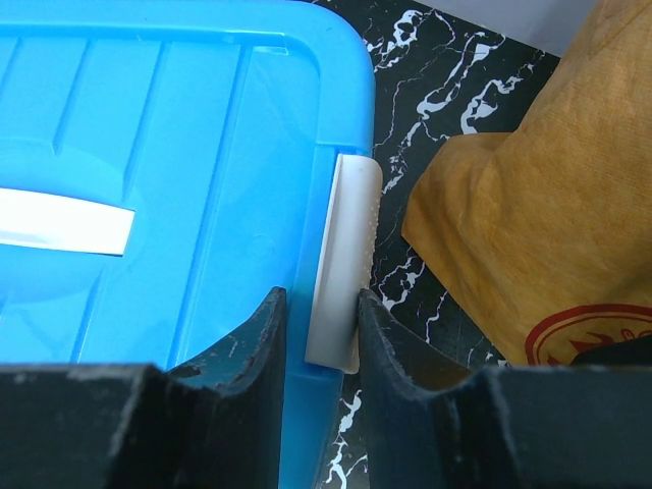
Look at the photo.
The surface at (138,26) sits 0.190 m from the camera.
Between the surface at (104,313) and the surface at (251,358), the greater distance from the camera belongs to the surface at (104,313).
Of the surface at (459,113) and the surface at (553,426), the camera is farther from the surface at (459,113).
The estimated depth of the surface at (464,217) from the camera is 0.237 m.
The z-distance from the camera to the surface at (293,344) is 0.142 m.
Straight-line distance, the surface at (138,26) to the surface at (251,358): 0.184 m.
